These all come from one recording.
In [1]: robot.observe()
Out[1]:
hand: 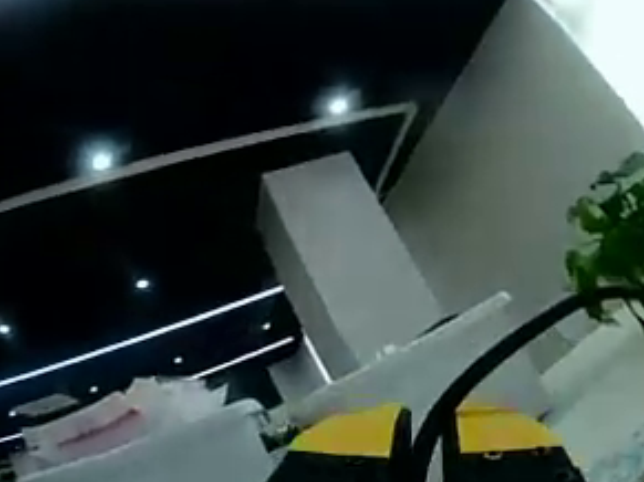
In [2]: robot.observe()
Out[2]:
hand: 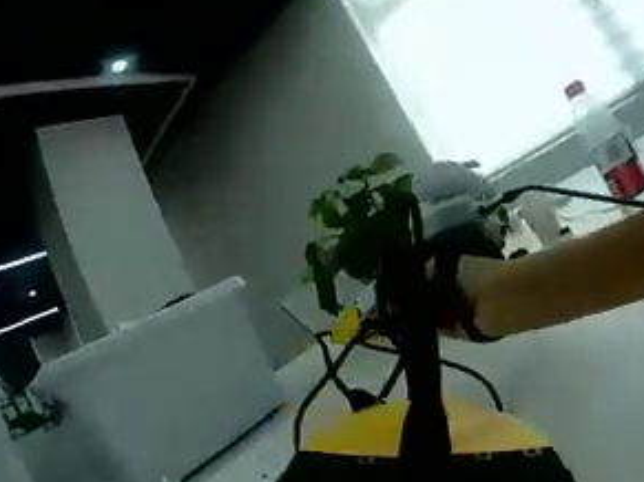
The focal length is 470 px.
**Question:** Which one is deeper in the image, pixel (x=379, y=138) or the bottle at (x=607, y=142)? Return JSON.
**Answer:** {"estimate": "pixel (x=379, y=138)"}

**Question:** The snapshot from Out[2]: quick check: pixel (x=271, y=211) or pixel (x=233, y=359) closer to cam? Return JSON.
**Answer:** {"estimate": "pixel (x=233, y=359)"}

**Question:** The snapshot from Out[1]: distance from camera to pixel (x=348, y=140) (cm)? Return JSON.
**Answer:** {"estimate_cm": 391.0}

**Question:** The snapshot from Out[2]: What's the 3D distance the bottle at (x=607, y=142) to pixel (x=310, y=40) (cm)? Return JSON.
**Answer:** {"estimate_cm": 271.8}

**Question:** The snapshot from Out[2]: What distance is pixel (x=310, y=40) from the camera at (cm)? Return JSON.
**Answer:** {"estimate_cm": 293.6}

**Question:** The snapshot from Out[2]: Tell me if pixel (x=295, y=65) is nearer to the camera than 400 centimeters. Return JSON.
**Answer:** {"estimate": true}

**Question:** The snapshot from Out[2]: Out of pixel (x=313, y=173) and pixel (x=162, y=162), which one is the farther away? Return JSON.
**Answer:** {"estimate": "pixel (x=162, y=162)"}

